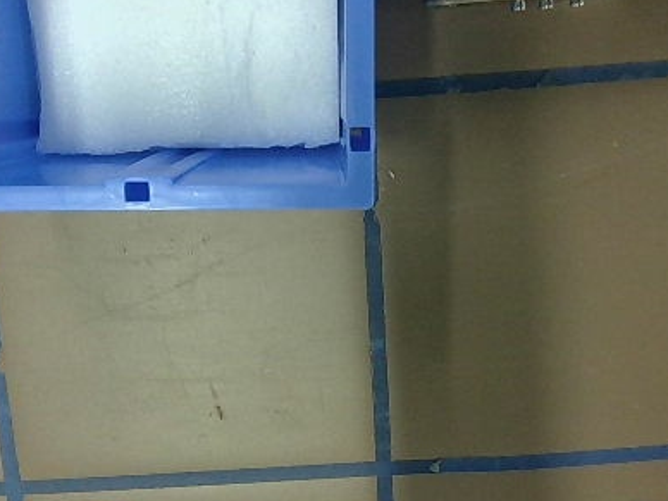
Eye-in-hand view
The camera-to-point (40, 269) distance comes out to 48.8 cm.
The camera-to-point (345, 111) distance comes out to 33.6 cm.
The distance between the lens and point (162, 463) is 51.3 cm.
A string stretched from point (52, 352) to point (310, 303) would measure 16.6 cm.
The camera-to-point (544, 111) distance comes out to 47.1 cm.
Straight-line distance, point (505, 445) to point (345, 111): 27.5 cm.
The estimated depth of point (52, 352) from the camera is 49.8 cm.
